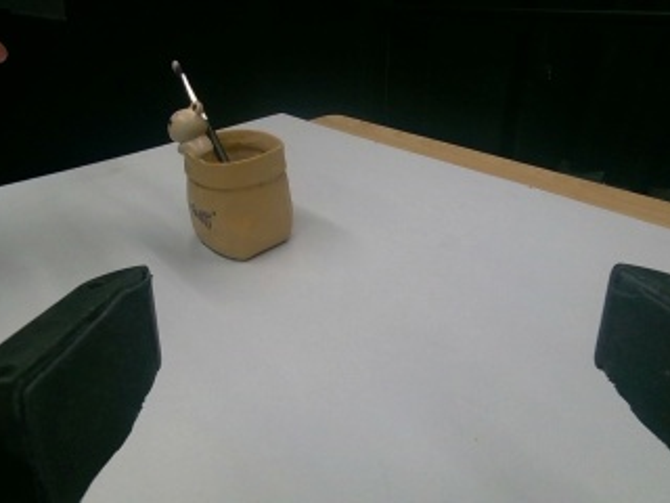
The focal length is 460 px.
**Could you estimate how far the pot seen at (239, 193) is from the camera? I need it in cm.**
31.6 cm

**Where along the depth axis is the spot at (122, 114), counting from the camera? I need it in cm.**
85.6 cm

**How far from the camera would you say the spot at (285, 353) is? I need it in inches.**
10.2 in

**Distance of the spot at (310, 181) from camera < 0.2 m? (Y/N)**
N

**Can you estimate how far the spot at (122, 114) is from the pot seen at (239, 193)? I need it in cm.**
67.3 cm

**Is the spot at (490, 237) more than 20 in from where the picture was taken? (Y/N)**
N

